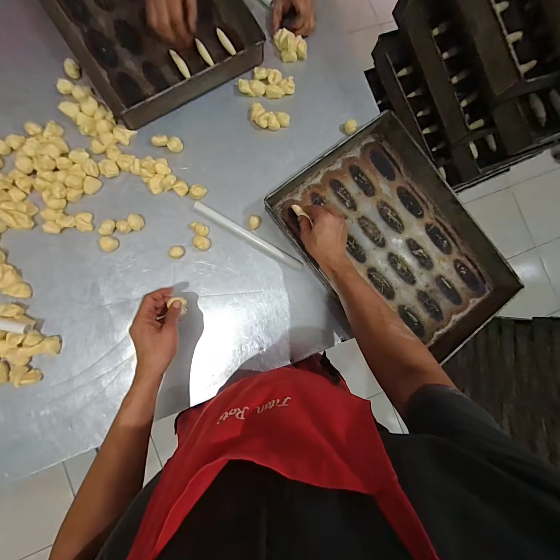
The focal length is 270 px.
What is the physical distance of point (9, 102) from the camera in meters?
0.589

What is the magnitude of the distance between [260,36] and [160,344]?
676 mm

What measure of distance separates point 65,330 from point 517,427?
1400mm

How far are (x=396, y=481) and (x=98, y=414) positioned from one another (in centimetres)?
58.9

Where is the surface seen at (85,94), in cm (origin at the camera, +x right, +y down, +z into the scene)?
(-41.5, -39.6, 58.5)

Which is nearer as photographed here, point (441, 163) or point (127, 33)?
point (127, 33)

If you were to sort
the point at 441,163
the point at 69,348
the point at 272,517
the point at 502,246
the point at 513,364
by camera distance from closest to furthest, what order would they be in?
the point at 272,517, the point at 69,348, the point at 441,163, the point at 513,364, the point at 502,246

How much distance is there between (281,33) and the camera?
24.73 inches

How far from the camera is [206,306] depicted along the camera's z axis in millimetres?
596

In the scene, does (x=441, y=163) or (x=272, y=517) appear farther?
(x=441, y=163)

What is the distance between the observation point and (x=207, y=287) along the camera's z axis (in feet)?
1.966

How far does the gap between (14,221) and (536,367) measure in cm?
148.3

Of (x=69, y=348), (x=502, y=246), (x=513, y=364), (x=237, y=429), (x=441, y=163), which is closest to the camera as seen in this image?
(x=237, y=429)

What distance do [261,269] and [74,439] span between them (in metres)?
0.505

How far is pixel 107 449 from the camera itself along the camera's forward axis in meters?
0.388

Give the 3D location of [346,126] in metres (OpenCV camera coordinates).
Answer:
(0.156, -0.362, 0.645)

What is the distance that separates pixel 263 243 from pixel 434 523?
51.6 centimetres

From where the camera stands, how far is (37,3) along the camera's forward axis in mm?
559

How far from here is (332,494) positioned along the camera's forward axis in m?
0.200

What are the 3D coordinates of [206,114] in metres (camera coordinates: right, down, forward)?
(-0.174, -0.392, 0.649)

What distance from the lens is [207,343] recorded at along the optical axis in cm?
59.3

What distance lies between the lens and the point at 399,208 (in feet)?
2.143
